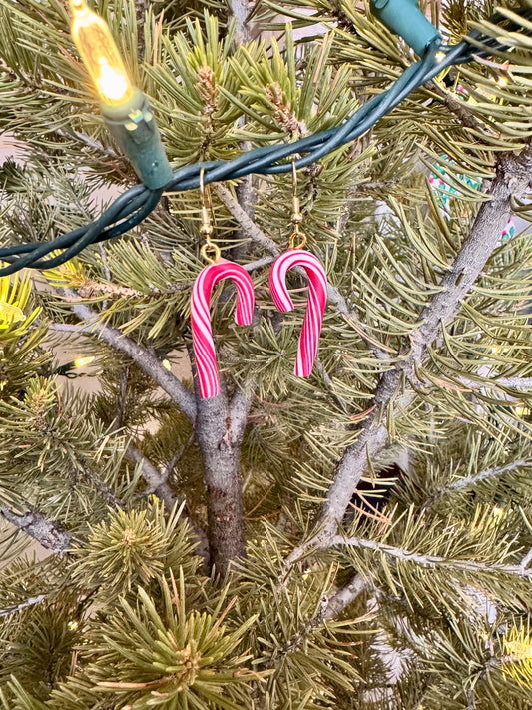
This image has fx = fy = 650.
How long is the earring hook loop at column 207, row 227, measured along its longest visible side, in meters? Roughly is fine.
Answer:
Physically, the earring hook loop at column 207, row 227 is about 0.02 m in length.
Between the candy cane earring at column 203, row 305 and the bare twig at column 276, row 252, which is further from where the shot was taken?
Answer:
Between the candy cane earring at column 203, row 305 and the bare twig at column 276, row 252, the one that lies farther from the camera is the bare twig.
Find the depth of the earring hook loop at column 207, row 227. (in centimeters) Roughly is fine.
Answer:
The z-distance from the camera to the earring hook loop at column 207, row 227 is 16 cm.
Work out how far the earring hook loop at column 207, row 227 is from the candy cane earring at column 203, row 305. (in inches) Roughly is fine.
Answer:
Measured in 3D, the distance from the earring hook loop at column 207, row 227 to the candy cane earring at column 203, row 305 is 1 in.
